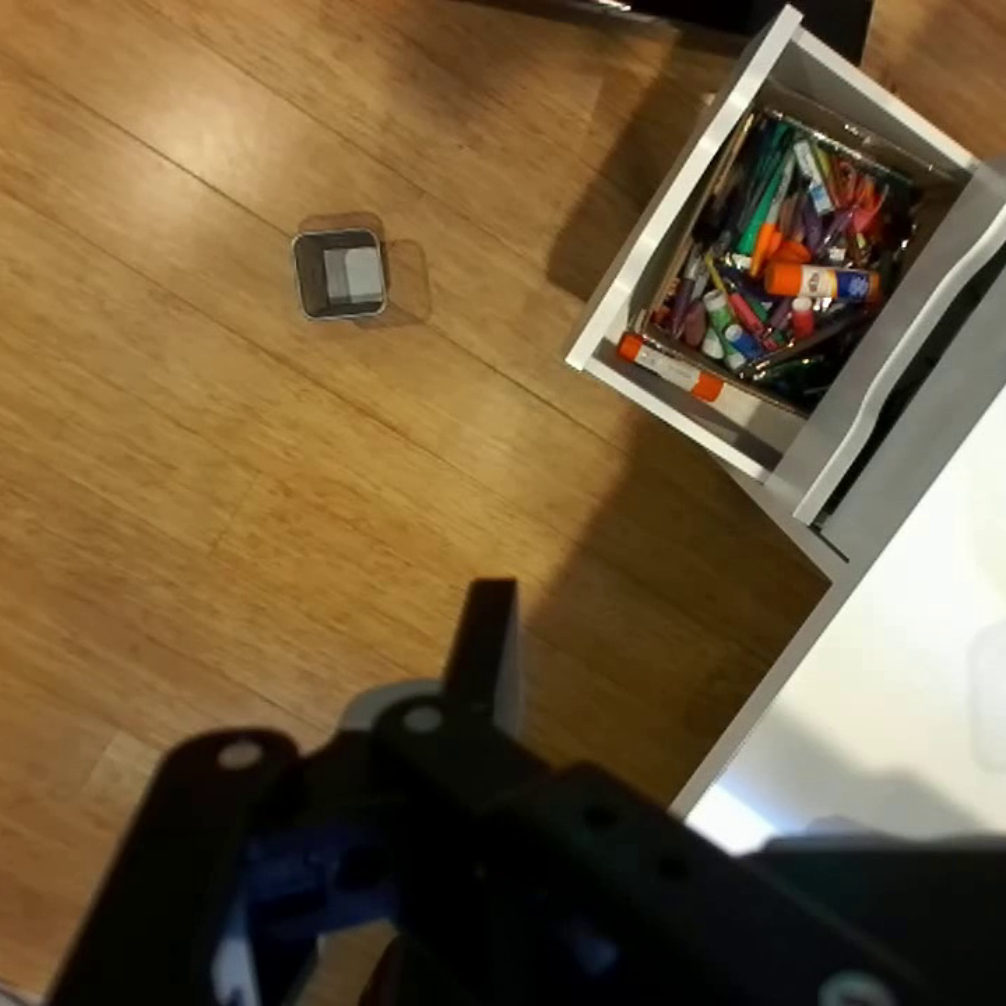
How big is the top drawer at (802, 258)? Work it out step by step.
Actual size ≈ 31.9 cm
Edges: (686, 435), (905, 104)
Size in pixels = sqrt((905 - 686)^2 + (435 - 104)^2) = 397 px
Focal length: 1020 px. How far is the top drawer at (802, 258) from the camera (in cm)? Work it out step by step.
Depth = focal length * actual size / size in pixels = 1020 * 31.9 / 397 = 82.0 cm
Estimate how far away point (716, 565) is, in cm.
137.5
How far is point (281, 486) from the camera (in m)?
1.317
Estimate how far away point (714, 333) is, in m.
0.915
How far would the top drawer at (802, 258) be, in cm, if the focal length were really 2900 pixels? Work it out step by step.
Depth = focal length * actual size / size in pixels = 2900 * 31.9 / 397 = 233.0 cm
